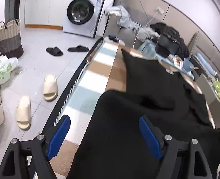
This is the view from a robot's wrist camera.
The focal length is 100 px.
**Question:** Which object lies further away from the lens, point x=77, y=33 or point x=52, y=53?
A: point x=77, y=33
B: point x=52, y=53
**Answer:** A

**Question:** how far apart point x=40, y=15 and the checked table at x=97, y=77
A: 702 mm
B: 375 mm
C: 2460 mm
D: 1314 mm
**Answer:** C

**Question:** Is the checked table at x=97, y=77 set back farther from the camera than the cluttered side table at x=179, y=63?
A: Yes
B: No
**Answer:** B

